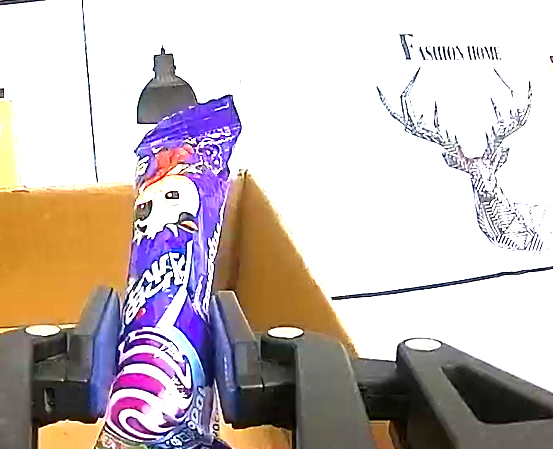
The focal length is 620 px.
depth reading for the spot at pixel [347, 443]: 7.1 cm
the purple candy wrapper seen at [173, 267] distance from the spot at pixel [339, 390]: 6.4 cm
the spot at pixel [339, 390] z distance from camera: 8.5 cm
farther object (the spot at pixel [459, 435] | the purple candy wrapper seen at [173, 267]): The purple candy wrapper seen at [173, 267]
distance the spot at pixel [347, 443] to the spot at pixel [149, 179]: 10.4 cm
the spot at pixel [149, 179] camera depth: 15.8 cm
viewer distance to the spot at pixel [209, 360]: 12.7 cm
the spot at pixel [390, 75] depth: 59.2 cm
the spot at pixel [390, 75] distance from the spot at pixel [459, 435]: 55.5 cm
